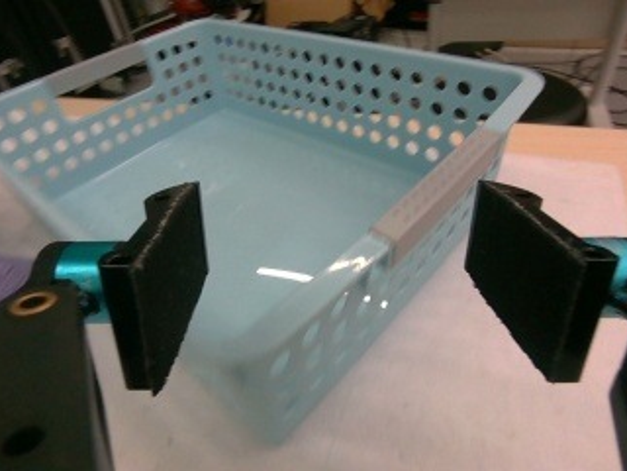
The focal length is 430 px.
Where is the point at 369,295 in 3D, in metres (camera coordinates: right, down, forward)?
(0.022, 0.023, 0.168)

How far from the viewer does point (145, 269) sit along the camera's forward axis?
7.4 cm

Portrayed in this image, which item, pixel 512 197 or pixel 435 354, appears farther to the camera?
pixel 435 354

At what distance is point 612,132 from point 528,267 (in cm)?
34.1

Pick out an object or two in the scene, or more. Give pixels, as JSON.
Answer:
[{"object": "basket wall", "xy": [349, 295]}]

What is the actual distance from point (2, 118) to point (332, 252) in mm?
247

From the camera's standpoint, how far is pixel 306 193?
11.69 inches

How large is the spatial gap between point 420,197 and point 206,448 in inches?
5.20

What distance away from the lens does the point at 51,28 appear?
167.0cm

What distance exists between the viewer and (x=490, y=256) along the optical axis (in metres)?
0.101

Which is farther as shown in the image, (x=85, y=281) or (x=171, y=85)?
(x=171, y=85)

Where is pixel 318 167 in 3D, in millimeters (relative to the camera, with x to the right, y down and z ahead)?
(4, -51, 319)

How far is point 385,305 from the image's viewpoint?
19.0 centimetres

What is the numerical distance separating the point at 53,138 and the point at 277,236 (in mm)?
192

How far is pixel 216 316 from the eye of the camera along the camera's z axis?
0.224 meters

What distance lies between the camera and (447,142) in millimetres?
272

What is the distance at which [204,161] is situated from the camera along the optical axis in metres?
0.342

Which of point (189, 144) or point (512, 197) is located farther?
point (189, 144)
